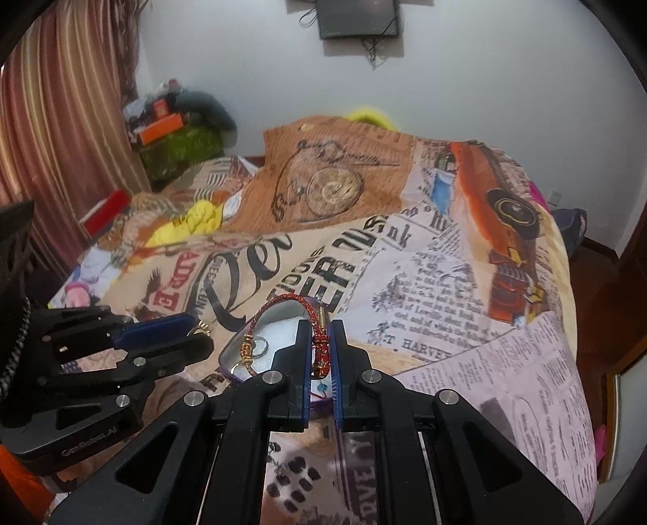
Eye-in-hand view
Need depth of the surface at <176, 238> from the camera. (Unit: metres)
0.500 metres
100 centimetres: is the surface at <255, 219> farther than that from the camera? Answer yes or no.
No
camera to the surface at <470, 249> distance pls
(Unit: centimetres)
34.1 centimetres
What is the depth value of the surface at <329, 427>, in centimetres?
16.2 centimetres
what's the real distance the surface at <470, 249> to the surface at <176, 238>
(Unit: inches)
23.0 inches
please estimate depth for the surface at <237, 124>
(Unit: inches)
57.2 inches
